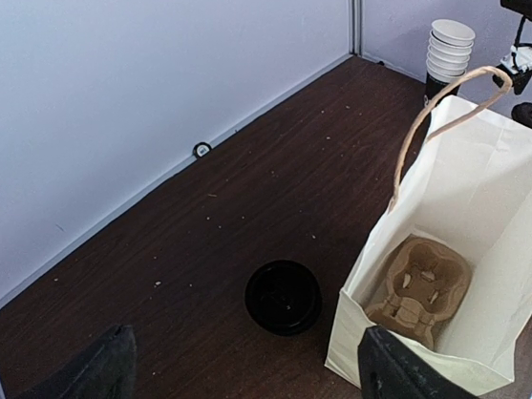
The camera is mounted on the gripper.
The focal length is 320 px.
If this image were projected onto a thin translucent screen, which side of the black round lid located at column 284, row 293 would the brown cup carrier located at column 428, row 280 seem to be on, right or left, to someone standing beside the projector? right
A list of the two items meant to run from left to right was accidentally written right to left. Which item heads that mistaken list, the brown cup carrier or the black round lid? the brown cup carrier
